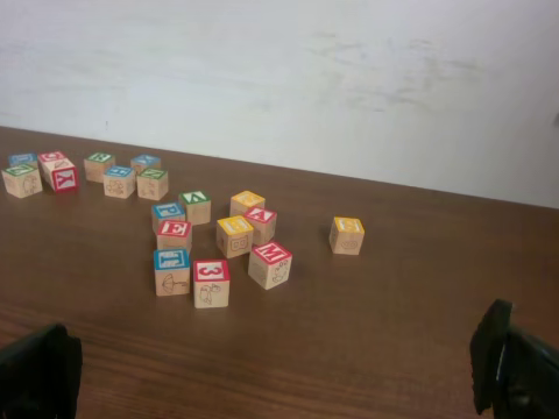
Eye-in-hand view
So how far away from us is pixel 331,388 in this picture?
A: 7 cm
B: 28 cm
C: 18 cm
D: 11 cm
B

I want to know how far pixel 226,356 is from pixel 429,26.
A: 156 cm
B: 87 cm
C: 49 cm
C

Who is nearer to the camera, pixel 538,189 or pixel 361,292?
A: pixel 538,189
B: pixel 361,292
B

Is pixel 226,356 nearer to the camera than pixel 517,153, or the other way round?
A: pixel 517,153
B: pixel 226,356
B

What's the range from the camera to pixel 429,26?
A: 28 cm
B: 51 cm
B

the depth at pixel 497,228?
A: 25 cm
B: 54 cm
B

Estimate the distance that separates pixel 361,292 and pixel 497,228.
A: 7 cm
B: 28 cm
C: 14 cm
B

